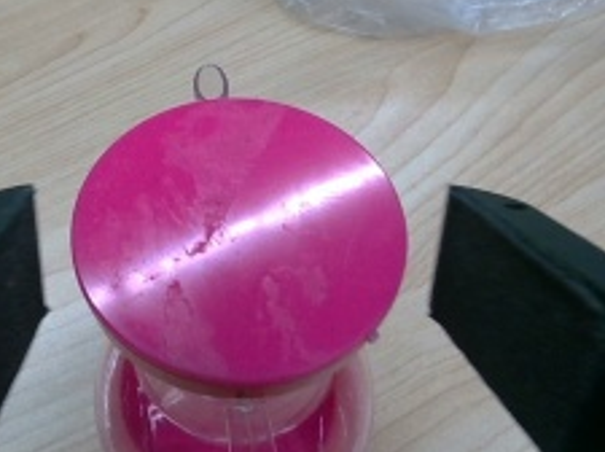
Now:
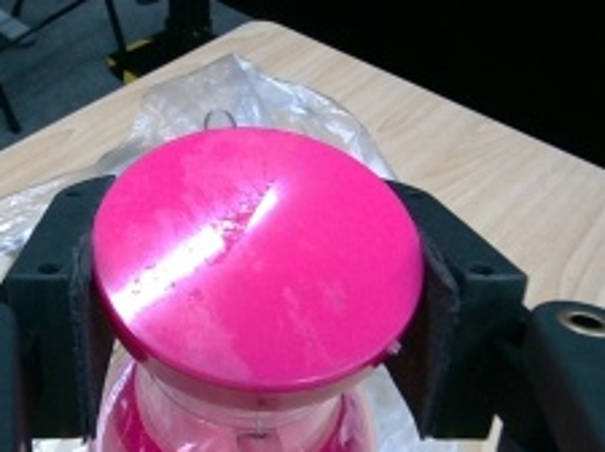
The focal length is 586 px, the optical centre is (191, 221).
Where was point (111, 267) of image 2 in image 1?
moved
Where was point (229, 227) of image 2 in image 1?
moved
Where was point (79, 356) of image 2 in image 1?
on the gripper
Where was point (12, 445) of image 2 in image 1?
on the gripper
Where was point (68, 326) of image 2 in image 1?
on the gripper
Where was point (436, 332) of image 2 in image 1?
on the gripper
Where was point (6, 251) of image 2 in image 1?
out of view
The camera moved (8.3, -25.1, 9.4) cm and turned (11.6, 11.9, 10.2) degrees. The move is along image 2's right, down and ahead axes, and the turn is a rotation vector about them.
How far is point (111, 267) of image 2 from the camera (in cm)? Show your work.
Same point in image 1: it moved, so can't triangulate
Estimated depth: about 7.8 cm
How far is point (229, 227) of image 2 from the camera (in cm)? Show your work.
Same point in image 1: it moved, so can't triangulate
Estimated depth: about 8.2 cm
